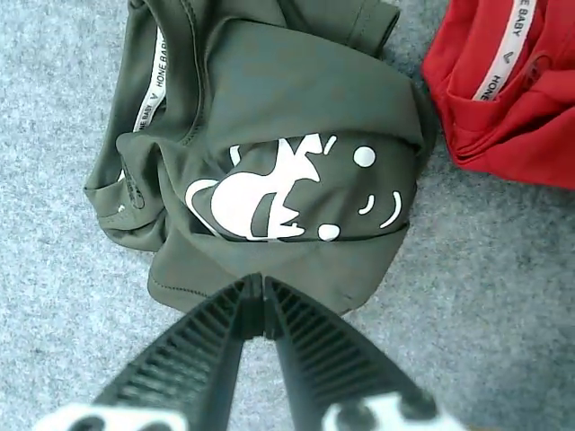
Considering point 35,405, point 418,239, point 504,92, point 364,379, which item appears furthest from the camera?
point 35,405

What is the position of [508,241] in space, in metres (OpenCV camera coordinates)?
(0.124, 0.014, 0.226)

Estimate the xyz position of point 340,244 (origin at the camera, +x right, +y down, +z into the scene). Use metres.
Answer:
(0.027, 0.014, 0.204)

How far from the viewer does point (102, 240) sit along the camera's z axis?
268 millimetres

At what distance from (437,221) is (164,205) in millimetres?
152

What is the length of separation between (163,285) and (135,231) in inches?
1.50

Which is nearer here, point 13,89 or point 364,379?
point 364,379

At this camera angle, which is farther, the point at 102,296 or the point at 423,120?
the point at 102,296

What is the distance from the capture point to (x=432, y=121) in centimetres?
21.0

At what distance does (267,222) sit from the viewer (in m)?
0.199

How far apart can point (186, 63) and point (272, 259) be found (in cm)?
11.5

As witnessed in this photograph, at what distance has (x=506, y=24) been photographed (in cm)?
18.8

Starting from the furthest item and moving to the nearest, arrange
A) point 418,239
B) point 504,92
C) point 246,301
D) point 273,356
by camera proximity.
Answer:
point 273,356, point 418,239, point 504,92, point 246,301

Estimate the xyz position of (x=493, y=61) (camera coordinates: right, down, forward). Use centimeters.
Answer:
(9.8, -7.3, 19.2)

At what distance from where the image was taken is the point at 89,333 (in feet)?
0.917

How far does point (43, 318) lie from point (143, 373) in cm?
24.1

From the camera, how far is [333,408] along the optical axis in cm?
7.8

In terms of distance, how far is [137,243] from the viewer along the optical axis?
24.9 cm

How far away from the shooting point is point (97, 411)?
7.6 cm

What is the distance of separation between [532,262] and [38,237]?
0.308 metres

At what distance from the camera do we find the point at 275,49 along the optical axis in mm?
200

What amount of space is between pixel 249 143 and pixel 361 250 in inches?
3.10

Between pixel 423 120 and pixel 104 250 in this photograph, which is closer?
pixel 423 120
